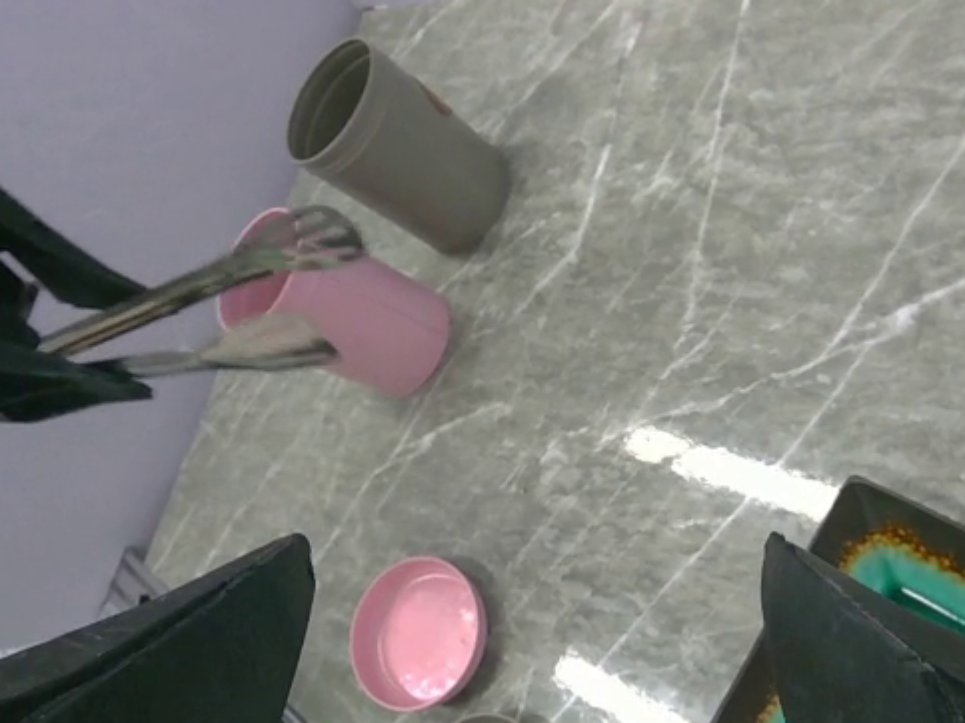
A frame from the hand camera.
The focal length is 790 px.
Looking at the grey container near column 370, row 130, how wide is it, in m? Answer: About 0.101 metres, judging by the image.
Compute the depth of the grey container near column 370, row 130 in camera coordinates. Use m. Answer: Maybe 0.579 metres.
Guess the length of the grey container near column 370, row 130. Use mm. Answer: It measures roughly 187 millimetres.
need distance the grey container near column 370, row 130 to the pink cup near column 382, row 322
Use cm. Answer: approx 14.3 centimetres
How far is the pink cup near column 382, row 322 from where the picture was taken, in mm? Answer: The depth is 627 millimetres.
